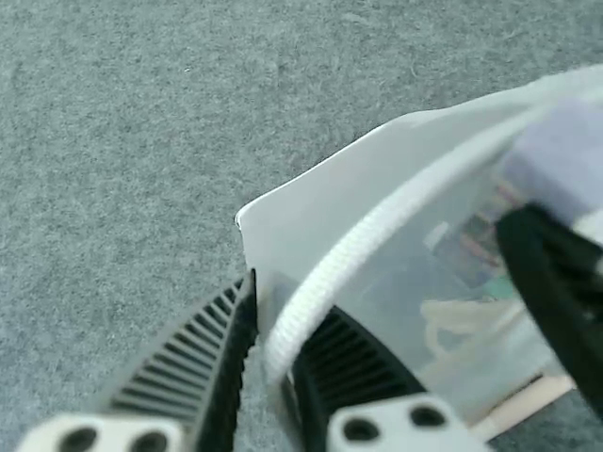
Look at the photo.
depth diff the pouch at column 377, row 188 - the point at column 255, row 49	-2.0 inches.
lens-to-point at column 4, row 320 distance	11.4 inches.
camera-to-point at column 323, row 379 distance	3.5 inches.
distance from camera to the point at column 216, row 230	11.3 inches.
